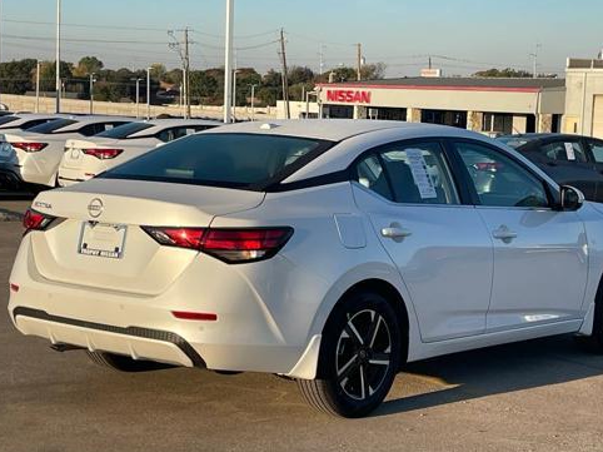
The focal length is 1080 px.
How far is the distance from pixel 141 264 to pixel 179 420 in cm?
100

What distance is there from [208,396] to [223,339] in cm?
118

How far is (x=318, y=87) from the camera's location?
6977cm

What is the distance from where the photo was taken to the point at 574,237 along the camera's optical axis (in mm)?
7617

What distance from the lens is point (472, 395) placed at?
6.76 metres

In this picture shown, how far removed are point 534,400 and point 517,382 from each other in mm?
446

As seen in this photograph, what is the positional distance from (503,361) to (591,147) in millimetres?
12570

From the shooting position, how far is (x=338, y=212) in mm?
5940

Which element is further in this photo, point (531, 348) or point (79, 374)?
point (531, 348)

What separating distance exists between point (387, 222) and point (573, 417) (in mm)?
1619

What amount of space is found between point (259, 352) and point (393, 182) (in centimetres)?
148

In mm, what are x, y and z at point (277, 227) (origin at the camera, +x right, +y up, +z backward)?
(-126, -7, -5583)

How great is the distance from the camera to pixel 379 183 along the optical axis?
20.8ft

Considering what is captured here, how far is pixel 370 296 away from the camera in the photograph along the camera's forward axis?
6.01 metres

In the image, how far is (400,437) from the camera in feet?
19.1

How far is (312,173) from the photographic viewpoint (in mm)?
6037

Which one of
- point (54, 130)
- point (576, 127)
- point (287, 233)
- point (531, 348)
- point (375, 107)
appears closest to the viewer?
point (287, 233)

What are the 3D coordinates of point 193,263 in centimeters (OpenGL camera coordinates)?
(-55, -19, -548)

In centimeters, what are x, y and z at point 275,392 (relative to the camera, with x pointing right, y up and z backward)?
(-16, -102, -663)

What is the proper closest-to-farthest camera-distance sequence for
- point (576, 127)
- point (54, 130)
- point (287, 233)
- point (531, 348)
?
1. point (287, 233)
2. point (531, 348)
3. point (54, 130)
4. point (576, 127)

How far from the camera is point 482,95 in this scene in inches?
2381

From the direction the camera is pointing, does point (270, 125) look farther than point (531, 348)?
No

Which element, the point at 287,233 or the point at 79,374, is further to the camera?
the point at 79,374
